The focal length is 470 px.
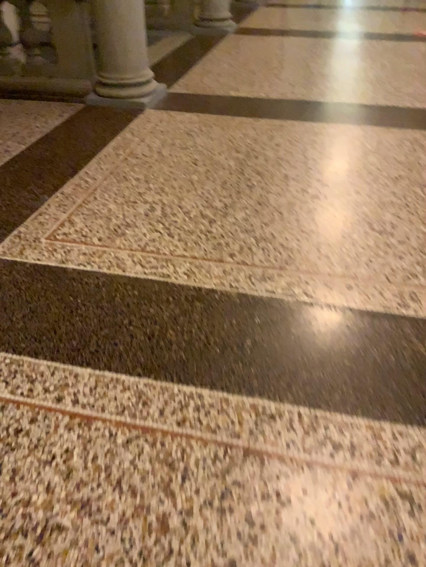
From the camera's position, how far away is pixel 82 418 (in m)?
1.48

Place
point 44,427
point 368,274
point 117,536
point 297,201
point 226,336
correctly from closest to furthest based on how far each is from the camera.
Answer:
point 117,536 < point 44,427 < point 226,336 < point 368,274 < point 297,201

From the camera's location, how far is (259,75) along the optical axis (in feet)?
16.3

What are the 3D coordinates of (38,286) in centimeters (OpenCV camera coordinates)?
(-75, 4, 203)

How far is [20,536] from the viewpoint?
47.0 inches

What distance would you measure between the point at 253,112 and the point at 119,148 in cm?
128

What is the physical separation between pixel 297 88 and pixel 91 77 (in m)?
1.94

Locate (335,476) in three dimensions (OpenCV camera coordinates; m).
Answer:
(0.34, 0.56, 1.33)

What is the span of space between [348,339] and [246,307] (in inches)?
16.3

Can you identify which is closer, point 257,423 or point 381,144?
point 257,423

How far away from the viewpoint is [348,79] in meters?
4.84

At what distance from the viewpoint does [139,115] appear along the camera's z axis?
12.7 feet

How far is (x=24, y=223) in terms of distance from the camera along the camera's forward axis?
2465 mm

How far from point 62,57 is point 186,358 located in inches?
134

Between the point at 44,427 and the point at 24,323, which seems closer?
the point at 44,427

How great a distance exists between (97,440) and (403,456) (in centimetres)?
90

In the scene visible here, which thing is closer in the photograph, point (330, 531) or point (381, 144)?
point (330, 531)

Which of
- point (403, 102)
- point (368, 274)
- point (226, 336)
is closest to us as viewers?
point (226, 336)

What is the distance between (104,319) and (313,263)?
0.97 meters

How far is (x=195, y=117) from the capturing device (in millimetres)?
3854

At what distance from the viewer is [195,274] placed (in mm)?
2092

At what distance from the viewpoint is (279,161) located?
3.14 meters

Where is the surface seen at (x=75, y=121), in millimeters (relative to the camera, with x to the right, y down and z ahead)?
(-1085, -1238, 3758)
